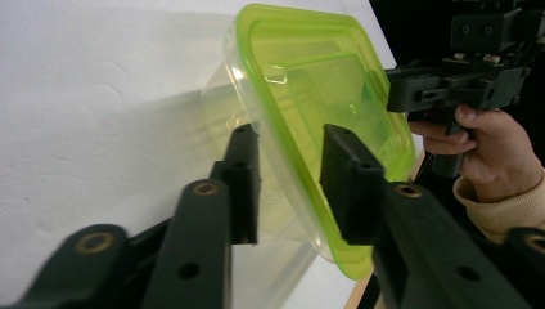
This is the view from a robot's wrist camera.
Estimate depth: the spot at (133, 126). (Unit: centimetres) Just the number.
11.3
What's the camera's distance to the spot at (142, 156), in centimetres? Just the number.
11.2
How far from the camera would you say the spot at (395, 265) is, in centimetres? Just the number.
6.6
Between the spot at (112, 168) and the spot at (357, 211), what's the distance, in centimetres? Just the number.
8.7
Need to know the nearer one: the spot at (81, 222) or the spot at (121, 31).
spot at (81, 222)
